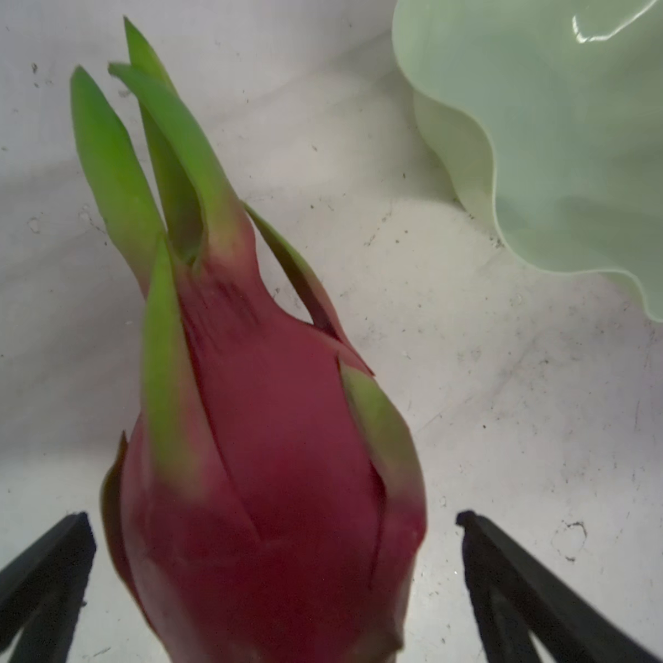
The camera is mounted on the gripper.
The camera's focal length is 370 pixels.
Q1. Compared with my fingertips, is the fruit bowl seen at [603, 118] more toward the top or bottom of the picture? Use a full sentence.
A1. The fruit bowl seen at [603, 118] is closer to the top edge than the fingertips.

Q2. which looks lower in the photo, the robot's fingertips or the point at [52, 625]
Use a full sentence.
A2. In the photo, the point at [52, 625] appears lower than the robot's fingertips.

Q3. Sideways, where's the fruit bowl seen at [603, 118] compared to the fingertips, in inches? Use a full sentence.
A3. The lateral offset of the fruit bowl seen at [603, 118] from the gripper fingertips is 7.9 inches right.

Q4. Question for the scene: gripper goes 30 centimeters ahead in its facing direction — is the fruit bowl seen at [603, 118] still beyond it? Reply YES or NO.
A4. NO

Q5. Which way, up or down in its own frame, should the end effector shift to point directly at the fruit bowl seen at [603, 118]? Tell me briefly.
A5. It's up.

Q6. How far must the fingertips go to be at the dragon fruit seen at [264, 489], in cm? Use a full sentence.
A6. The dragon fruit seen at [264, 489] sits 2.6 centimeters from the gripper's fingertips.

